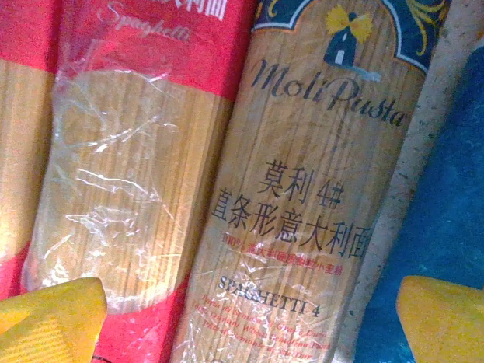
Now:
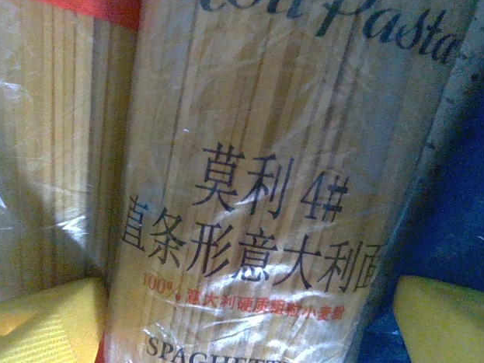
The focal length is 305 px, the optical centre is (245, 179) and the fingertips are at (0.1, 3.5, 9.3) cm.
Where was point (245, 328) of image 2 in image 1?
[280, 273]
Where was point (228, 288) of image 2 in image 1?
[272, 245]
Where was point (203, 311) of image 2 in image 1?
[256, 258]
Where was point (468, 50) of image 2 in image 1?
[424, 120]
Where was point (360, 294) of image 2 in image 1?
[352, 260]
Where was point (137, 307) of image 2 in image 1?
[216, 256]
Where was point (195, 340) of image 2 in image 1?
[249, 278]
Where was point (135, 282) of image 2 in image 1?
[217, 240]
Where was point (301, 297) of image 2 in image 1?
[315, 255]
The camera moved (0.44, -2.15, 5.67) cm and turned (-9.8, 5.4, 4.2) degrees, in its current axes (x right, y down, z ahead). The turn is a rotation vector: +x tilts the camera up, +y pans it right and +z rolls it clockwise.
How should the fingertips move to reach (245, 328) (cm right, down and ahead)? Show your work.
Match in image 1: (280, 273)
Lens distortion: small
Corrected for the turn = (280, 273) rotated by (9.8, -5.4, -4.2) degrees = (255, 216)
Parallax in y = 216 - 328 = -112 px
Pixels from centre = 216 - 179 = 37 px
Depth = (focal length × move down - pixels from centre × move ahead) / parallax = (305 × (-2.15) - 37 × 5.67) / (-112) = (-655.75 - 209.79) / (-112) = -865.54 / (-112) = 7.7 cm
Right of the camera = (x - centre x) × depth / focal length = (245 - 245) × 7.7 / 305 = 0.0 cm
Down from the camera = (y - centre y) × depth / focal length = (328 - 179) × 7.7 / 305 = 3.8 cm
Offset = (right, down, depth) - fingertips = (0.0, 3.8, 7.7) - (0.1, 3.5, 9.3) = (-0.1, 0.3, -1.6) cm
Between the fingers? yes
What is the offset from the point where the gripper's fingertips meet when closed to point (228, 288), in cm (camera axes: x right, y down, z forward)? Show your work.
Match in image 1: (272, 245)
Lens distortion: small
Corrected for the turn = (272, 245) rotated by (9.8, -5.4, -4.2) degrees = (246, 191)
Parallax in y = 191 - 288 = -97 px
Pixels from centre = 191 - 179 = 12 px
Depth = (focal length × move down - pixels from centre × move ahead) / parallax = (305 × (-2.15) - 12 × 5.67) / (-97) = (-655.75 - 68.04) / (-97) = -723.79 / (-97) = 7.5 cm
Right of the camera = (x - centre x) × depth / focal length = (228 - 245) × 7.5 / 305 = -0.4 cm
Down from the camera = (y - centre y) × depth / focal length = (288 - 179) × 7.5 / 305 = 2.7 cm
Offset = (right, down, depth) - fingertips = (-0.4, 2.7, 7.5) - (0.1, 3.5, 9.3) = (-0.5, -0.8, -1.8) cm
Between the fingers? maybe
